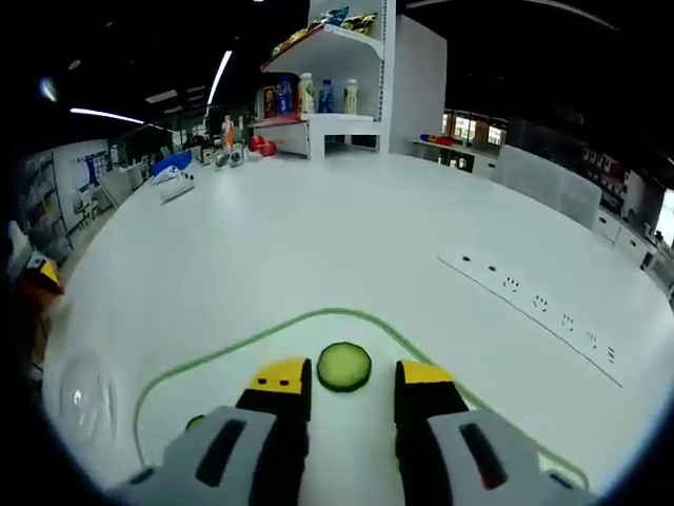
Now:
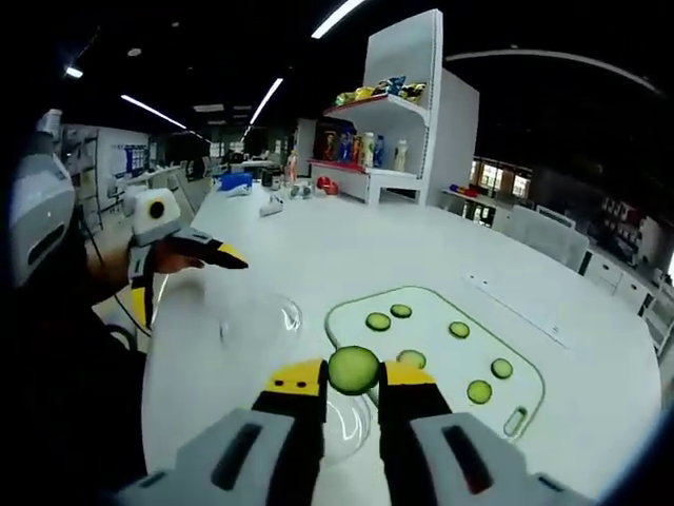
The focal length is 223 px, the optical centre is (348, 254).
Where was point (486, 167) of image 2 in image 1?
[458, 119]
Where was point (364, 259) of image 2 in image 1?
[255, 247]
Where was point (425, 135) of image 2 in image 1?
[380, 69]
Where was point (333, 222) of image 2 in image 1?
[245, 190]
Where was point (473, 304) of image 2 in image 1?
[480, 335]
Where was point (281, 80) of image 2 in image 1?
[230, 53]
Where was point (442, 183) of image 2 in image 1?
[411, 133]
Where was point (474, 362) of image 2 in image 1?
out of view
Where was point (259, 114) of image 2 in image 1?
[215, 92]
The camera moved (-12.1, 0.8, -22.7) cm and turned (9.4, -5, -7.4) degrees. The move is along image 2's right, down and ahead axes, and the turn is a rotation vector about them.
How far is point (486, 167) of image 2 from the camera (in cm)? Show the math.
Same point in image 1: (458, 119)
Lens distortion: too large to triangulate
Depth by eye ≈ 459.7 cm
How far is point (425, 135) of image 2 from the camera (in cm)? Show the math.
Same point in image 1: (380, 69)
Lens distortion: too large to triangulate
Depth by eye ≈ 101.7 cm
